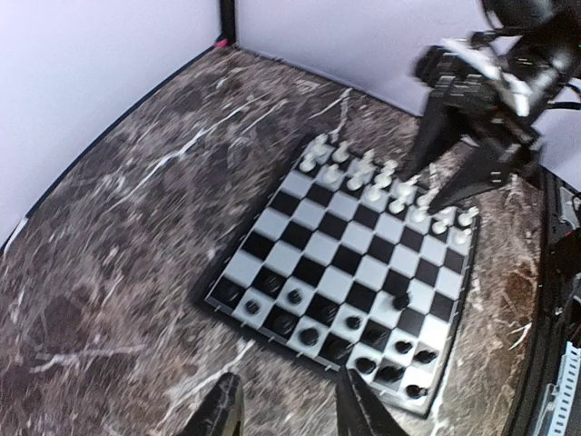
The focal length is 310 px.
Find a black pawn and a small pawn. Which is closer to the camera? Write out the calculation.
Black pawn: at (402, 345), depth ≈ 28.9 cm
Small pawn: at (341, 153), depth ≈ 40.8 cm
Comparison: 28.9 < 40.8
Answer: black pawn
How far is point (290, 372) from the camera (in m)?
0.293
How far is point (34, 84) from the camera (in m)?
0.305
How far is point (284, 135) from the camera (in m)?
0.453
